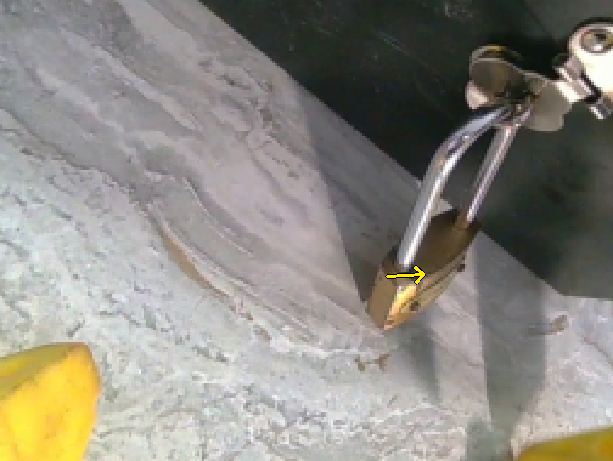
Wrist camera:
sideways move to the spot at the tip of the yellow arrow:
1.4 cm right
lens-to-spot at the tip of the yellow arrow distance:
13.0 cm
